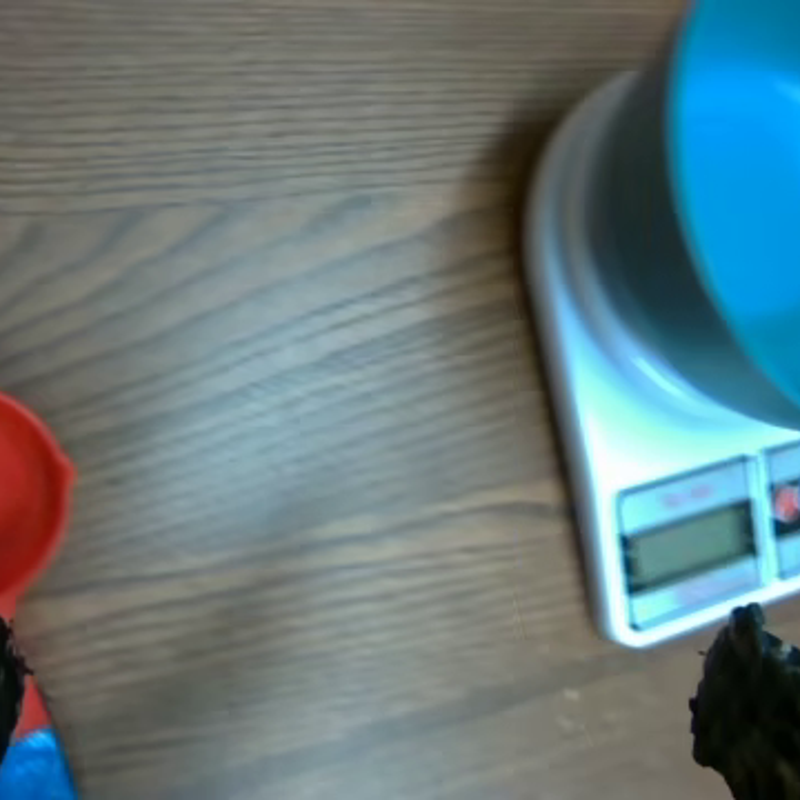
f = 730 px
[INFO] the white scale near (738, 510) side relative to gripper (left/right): Right.
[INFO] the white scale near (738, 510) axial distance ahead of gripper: 17 centimeters.
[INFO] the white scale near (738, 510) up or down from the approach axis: Down.
